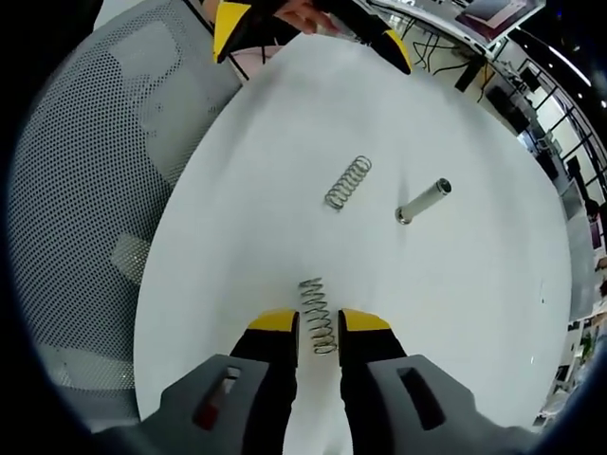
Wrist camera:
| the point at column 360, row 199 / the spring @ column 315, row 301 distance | 3.4 inches. |
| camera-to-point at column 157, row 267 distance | 4.6 inches. |
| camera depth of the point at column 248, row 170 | 6.1 inches. |
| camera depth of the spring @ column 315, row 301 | 5.0 inches. |
